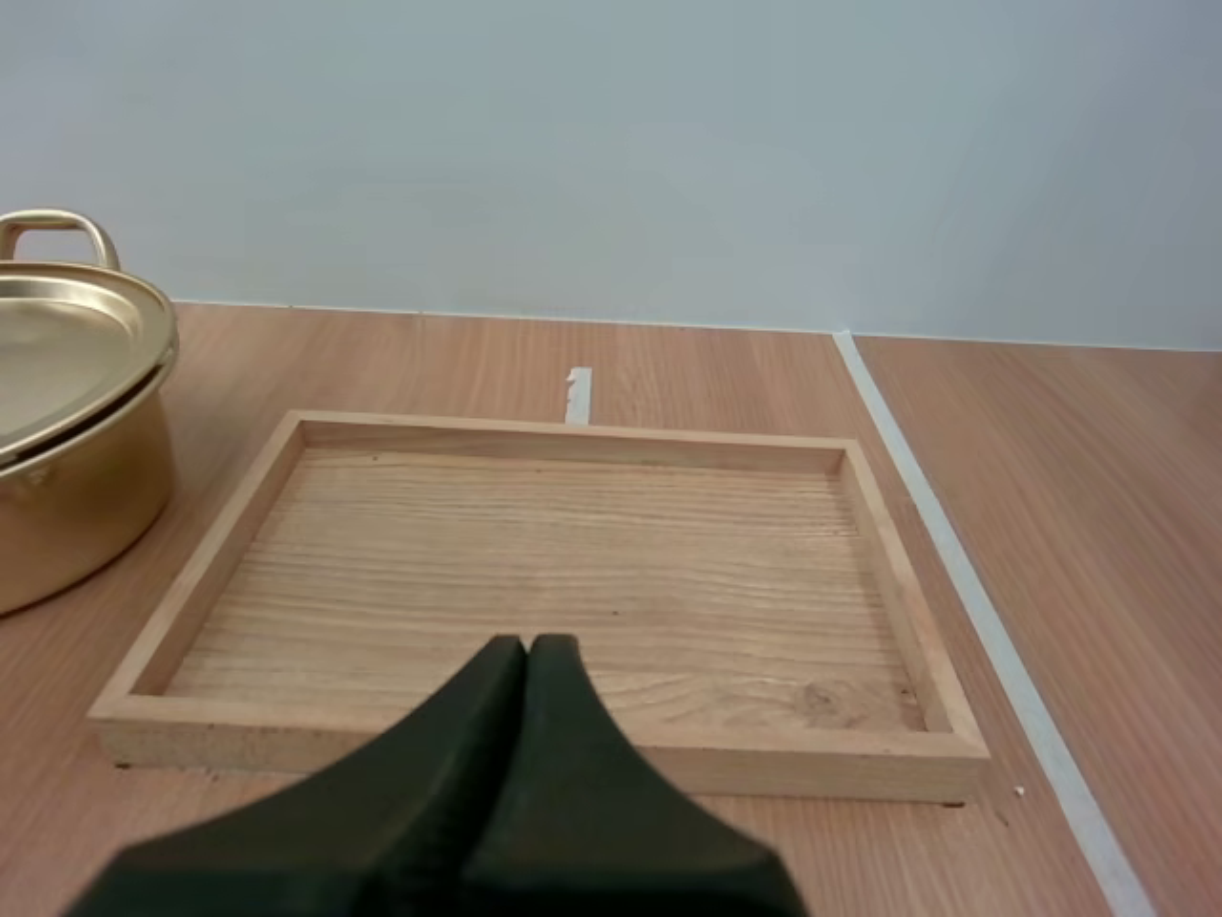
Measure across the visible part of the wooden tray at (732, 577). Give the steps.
Real size: about 26.0 cm
Edges: (173, 585), (932, 623)
Apparent size = sqrt((932 - 173)^2 + (623 - 585)^2) = 760 px
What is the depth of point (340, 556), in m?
0.285
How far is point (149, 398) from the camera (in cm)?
27.3
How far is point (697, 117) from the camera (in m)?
0.390
